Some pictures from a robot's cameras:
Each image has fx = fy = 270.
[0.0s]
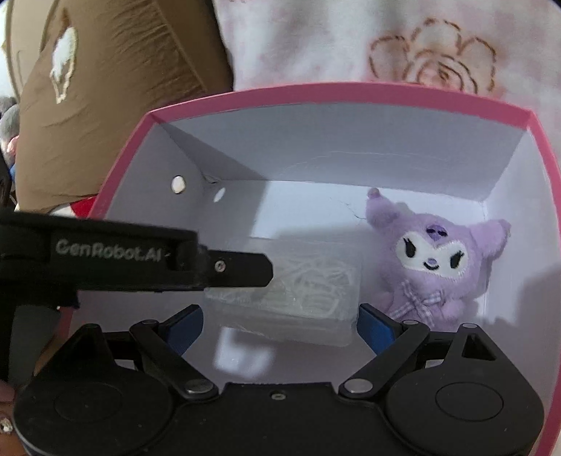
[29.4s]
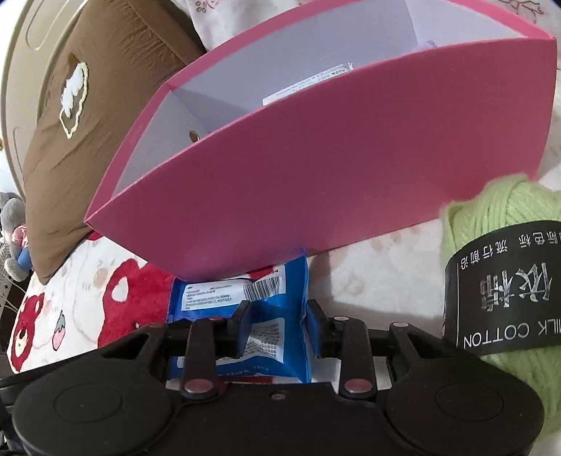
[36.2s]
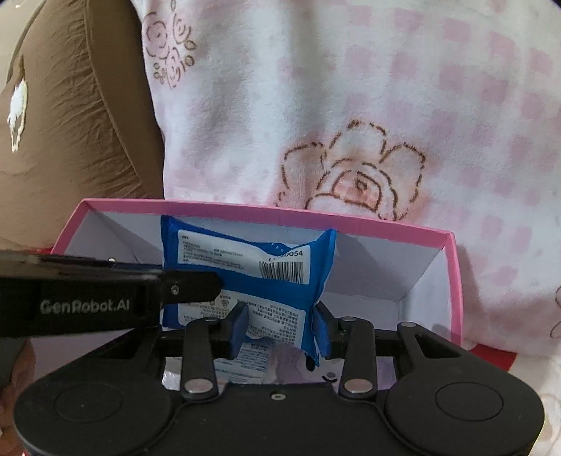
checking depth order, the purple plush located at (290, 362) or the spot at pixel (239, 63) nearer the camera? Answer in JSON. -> {"estimate": "spot at pixel (239, 63)"}
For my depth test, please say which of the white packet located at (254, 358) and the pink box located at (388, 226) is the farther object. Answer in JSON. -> {"estimate": "white packet"}
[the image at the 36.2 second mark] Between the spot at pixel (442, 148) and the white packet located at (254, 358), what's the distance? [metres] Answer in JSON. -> {"estimate_m": 0.160}
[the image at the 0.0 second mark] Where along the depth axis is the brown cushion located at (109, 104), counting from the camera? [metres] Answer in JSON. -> {"estimate_m": 0.218}
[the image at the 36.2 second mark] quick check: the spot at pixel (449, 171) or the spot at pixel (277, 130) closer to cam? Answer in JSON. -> {"estimate": "spot at pixel (449, 171)"}
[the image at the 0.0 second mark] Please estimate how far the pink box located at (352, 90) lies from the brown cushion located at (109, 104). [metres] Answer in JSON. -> {"estimate_m": 0.240}
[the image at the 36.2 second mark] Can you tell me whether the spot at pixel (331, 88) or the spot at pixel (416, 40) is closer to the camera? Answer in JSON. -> {"estimate": "spot at pixel (416, 40)"}
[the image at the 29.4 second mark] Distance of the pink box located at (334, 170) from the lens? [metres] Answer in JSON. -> {"estimate_m": 0.107}
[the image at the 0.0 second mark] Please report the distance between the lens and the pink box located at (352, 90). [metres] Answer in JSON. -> {"estimate_m": 0.125}
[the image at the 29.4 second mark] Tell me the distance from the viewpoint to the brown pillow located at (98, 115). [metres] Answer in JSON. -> {"estimate_m": 0.285}
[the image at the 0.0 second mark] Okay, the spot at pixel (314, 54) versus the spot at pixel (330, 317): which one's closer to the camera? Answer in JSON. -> {"estimate": "spot at pixel (330, 317)"}
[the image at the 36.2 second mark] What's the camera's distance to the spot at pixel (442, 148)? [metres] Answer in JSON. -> {"estimate_m": 0.118}
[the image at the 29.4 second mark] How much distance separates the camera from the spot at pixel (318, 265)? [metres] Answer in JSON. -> {"estimate_m": 0.157}
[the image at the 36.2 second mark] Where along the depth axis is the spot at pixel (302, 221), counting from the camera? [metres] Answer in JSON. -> {"estimate_m": 0.136}
